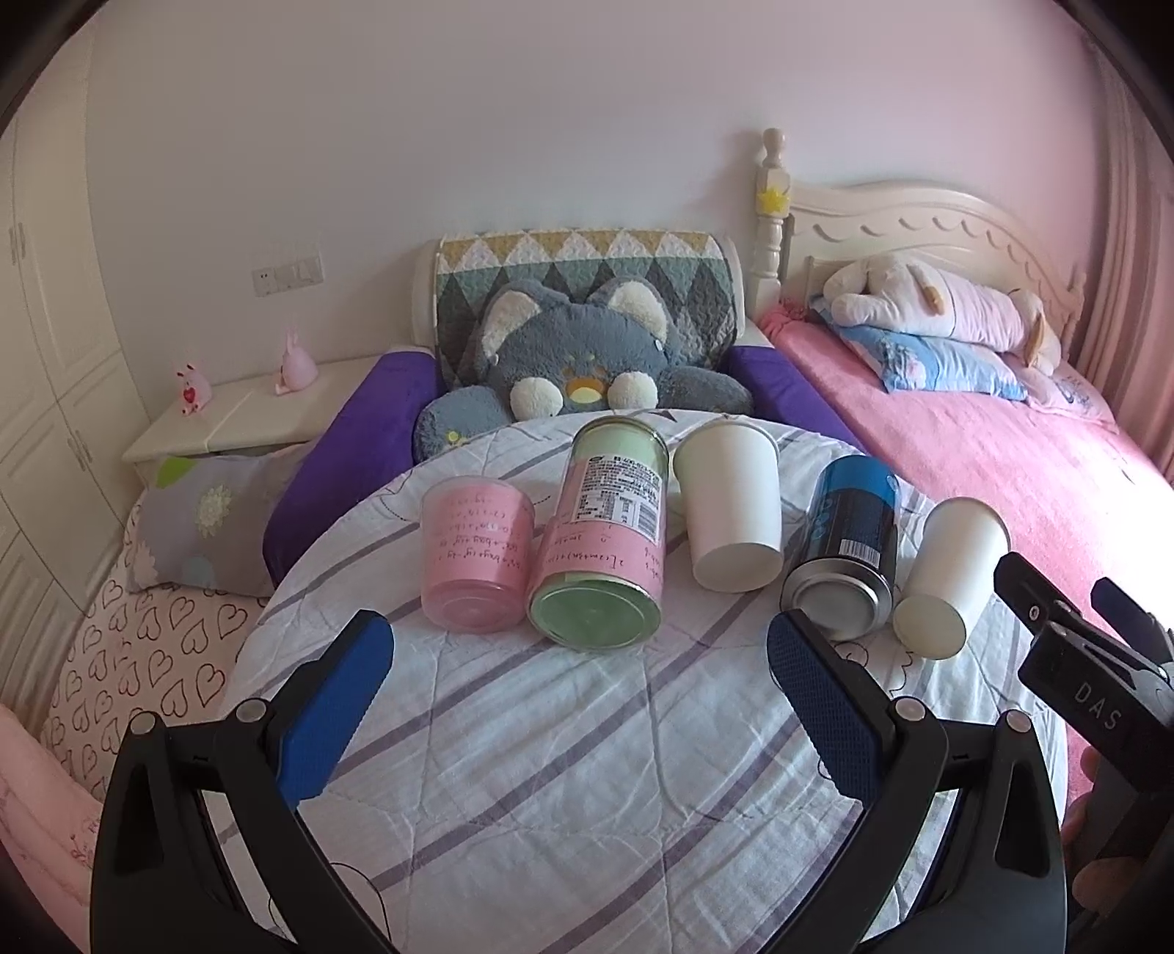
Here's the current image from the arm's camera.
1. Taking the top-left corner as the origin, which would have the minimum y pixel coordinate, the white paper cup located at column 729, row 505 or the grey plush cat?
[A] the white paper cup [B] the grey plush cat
[B]
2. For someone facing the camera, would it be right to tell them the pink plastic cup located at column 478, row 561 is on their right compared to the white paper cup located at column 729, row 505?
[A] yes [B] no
[A]
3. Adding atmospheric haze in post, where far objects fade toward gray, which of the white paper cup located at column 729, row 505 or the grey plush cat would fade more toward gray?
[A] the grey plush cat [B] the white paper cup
[A]
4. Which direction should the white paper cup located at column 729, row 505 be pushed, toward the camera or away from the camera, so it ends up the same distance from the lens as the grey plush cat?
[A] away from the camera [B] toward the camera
[A]
